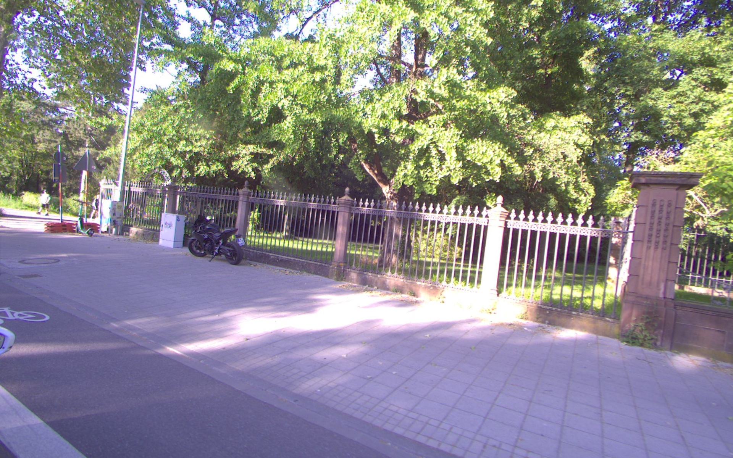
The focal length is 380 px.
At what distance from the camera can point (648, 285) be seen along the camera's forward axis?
606cm

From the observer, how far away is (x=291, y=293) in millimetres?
7506

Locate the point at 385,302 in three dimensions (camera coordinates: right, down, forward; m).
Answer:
(0.35, 1.21, 7.43)

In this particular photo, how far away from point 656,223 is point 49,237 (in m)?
16.3

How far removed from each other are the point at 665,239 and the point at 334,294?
5.85m

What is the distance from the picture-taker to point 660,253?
6036mm

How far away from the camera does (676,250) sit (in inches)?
234

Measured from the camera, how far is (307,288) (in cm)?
808

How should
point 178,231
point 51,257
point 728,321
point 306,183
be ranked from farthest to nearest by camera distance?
point 306,183 → point 178,231 → point 51,257 → point 728,321

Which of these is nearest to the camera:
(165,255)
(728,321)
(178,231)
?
(728,321)

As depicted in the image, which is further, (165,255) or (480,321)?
(165,255)

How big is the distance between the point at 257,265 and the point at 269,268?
1.68ft

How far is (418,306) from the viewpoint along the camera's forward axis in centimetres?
746

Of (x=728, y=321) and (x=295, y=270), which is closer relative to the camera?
(x=728, y=321)

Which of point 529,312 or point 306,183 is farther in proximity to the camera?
point 306,183

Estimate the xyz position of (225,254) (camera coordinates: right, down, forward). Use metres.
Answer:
(-3.80, 0.39, 10.04)

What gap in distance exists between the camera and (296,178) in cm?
2706

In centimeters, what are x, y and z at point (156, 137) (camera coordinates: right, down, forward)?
(-843, -391, 1499)

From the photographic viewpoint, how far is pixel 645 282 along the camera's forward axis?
6122 mm

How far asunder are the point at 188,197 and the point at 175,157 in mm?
3725

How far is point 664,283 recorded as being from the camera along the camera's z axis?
599 centimetres

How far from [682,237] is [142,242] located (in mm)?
14510

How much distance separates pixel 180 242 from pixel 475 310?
954 centimetres
